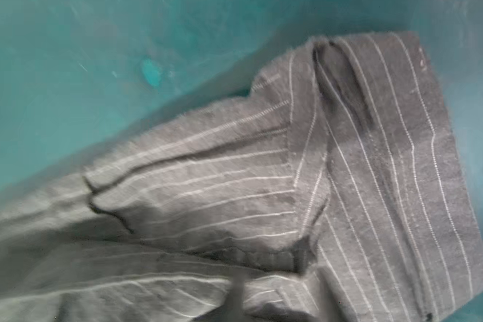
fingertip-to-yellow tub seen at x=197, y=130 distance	Not in this picture
